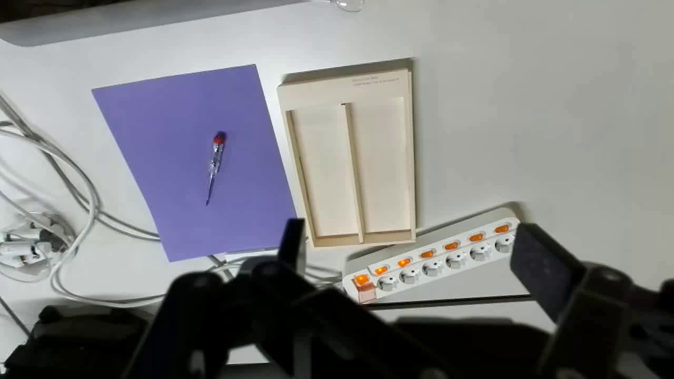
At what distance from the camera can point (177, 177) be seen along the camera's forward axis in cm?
65.0

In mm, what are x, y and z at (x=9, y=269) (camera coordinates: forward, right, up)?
(767, -654, -155)

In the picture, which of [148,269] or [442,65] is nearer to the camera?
[442,65]

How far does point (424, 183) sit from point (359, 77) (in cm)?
20.8

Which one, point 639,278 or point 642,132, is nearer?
point 642,132

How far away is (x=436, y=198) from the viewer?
0.641 m

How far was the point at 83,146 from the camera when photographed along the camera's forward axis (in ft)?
2.071

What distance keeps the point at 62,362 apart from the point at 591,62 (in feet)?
3.341

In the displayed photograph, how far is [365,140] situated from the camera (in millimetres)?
592

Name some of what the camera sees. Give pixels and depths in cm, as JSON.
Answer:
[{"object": "mat", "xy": [158, 137], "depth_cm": 61.5}]

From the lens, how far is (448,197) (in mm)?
638

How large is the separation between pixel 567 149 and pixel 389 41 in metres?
0.318

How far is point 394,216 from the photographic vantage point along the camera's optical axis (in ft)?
2.157

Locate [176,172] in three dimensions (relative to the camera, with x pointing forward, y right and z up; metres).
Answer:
(0.646, -0.273, 0.031)

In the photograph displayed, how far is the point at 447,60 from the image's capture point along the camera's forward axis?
52.9 cm

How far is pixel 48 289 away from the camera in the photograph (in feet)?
2.639

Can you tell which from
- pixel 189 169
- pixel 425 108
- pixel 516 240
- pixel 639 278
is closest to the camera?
pixel 516 240

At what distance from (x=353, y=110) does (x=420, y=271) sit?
301 mm
